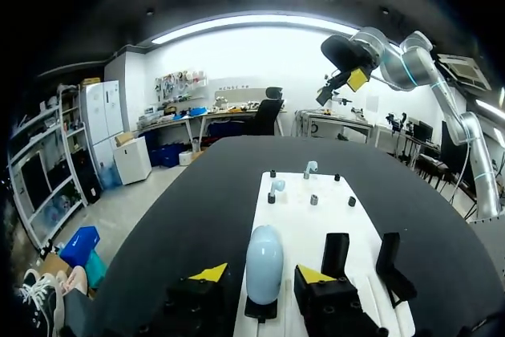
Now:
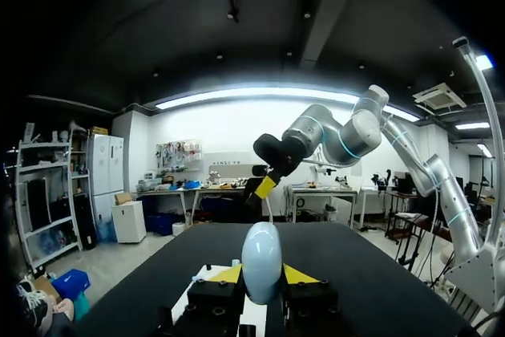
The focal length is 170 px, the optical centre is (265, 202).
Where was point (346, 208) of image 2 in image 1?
[360, 140]
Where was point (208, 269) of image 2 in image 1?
[273, 176]
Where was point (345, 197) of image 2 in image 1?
[359, 129]
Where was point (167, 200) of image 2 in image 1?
[172, 131]
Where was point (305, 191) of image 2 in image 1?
[321, 116]
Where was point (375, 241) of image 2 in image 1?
hidden
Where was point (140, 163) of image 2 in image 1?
[139, 100]
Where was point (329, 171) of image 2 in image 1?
[344, 101]
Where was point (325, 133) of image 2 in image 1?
[386, 55]
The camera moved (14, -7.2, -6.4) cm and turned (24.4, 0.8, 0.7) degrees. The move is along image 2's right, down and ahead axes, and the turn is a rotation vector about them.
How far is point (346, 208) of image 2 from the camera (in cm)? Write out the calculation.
Match in image 1: (360, 140)
Lens distortion: too large to triangulate
Depth ~ 257.2 cm
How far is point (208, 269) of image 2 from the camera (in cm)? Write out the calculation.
Match in image 1: (273, 176)
Lens distortion: too large to triangulate
Depth ~ 35.3 cm
